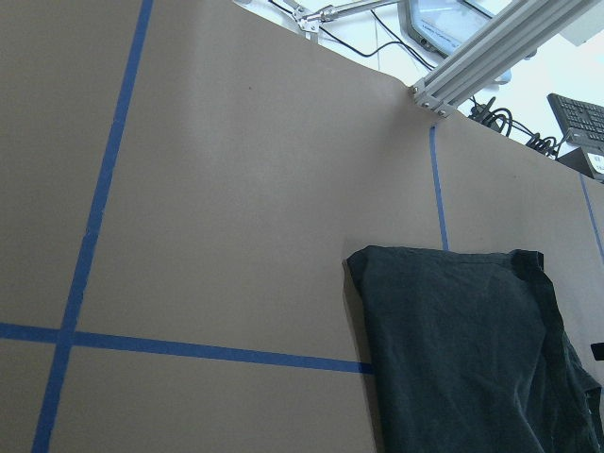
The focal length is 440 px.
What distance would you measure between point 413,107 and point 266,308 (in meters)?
0.39

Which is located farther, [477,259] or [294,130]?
[477,259]

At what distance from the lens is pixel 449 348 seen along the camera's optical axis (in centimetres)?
47.8

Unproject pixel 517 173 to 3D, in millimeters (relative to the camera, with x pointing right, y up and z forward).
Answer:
(349, 91, 712)

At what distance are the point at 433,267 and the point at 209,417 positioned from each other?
29.1cm

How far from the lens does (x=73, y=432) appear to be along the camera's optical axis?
29.0 cm

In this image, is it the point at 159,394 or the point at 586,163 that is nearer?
the point at 159,394

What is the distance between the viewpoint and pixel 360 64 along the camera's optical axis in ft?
1.97

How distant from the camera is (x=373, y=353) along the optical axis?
42.8 cm

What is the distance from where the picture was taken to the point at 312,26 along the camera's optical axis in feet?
2.35

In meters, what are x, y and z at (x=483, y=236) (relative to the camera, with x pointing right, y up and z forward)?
(0.249, -0.010, 0.603)

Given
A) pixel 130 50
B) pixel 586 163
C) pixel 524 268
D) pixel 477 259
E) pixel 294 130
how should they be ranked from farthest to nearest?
1. pixel 586 163
2. pixel 524 268
3. pixel 477 259
4. pixel 294 130
5. pixel 130 50

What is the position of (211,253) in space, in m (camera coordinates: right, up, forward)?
(-0.080, -0.021, 0.387)

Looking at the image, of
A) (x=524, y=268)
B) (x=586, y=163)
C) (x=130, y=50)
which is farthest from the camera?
(x=586, y=163)

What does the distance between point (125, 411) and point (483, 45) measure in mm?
548

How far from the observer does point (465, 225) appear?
590 millimetres

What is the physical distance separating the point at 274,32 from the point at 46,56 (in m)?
0.26

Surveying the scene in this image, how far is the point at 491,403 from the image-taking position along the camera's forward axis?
48.7cm

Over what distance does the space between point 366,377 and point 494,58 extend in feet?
1.37

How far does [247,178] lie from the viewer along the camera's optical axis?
43.6cm

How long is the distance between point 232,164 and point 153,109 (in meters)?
0.09

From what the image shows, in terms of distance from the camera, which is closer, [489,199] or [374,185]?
[374,185]

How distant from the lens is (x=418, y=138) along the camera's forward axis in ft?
1.99
